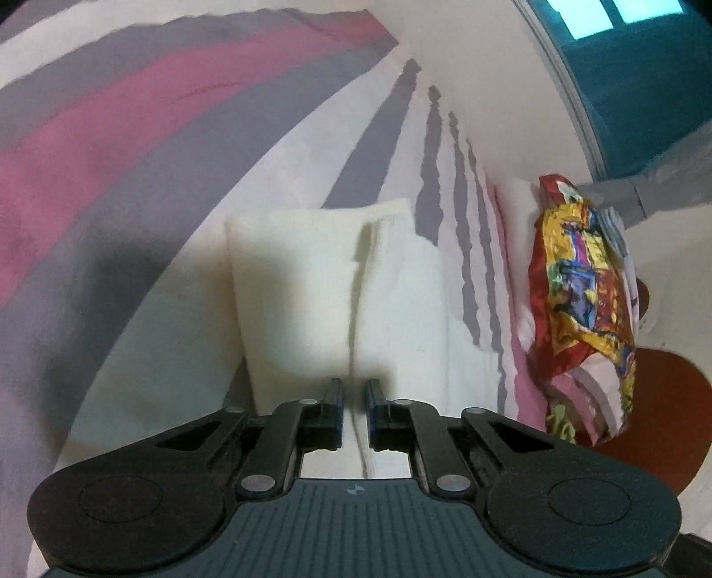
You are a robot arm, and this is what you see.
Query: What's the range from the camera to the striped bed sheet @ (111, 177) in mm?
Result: ~110 mm
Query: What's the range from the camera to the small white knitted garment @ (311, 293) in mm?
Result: ~149 mm
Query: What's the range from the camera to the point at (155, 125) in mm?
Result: ~133 mm
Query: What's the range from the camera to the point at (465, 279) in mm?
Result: ~416 mm
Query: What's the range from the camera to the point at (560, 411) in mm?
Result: ~675 mm
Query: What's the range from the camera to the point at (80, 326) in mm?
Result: ~89 mm
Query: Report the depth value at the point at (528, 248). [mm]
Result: ~678 mm
